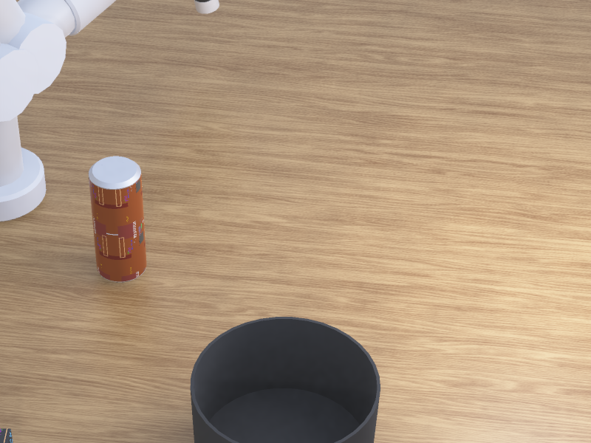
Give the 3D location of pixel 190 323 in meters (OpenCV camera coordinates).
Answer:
(-0.108, 0.105, 1.458)

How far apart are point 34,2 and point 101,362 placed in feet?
1.326

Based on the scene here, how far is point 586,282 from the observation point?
1520 mm

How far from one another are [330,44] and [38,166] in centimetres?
46.5

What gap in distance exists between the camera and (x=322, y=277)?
151.6cm

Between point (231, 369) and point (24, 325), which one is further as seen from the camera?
point (24, 325)

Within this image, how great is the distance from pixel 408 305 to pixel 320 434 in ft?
0.682

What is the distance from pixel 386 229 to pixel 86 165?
0.362 meters

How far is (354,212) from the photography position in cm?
160.2

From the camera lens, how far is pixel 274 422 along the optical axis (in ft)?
4.428

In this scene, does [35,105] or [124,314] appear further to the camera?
[35,105]

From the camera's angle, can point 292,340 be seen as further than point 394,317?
No

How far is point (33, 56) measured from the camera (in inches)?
58.94

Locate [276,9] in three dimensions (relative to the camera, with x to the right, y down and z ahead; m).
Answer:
(-0.026, -0.290, 1.934)

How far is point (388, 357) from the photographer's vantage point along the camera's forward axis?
1.426 metres

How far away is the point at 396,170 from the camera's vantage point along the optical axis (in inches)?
65.45

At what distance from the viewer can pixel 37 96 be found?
1763 millimetres

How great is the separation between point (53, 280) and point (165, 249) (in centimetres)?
12.6

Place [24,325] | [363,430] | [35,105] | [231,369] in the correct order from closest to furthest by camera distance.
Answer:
[363,430] → [231,369] → [24,325] → [35,105]

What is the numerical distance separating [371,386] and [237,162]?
17.92 inches

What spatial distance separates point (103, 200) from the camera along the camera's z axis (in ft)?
4.685

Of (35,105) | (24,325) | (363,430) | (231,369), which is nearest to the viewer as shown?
(363,430)

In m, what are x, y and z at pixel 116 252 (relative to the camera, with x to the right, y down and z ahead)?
(-0.186, 0.033, 1.471)
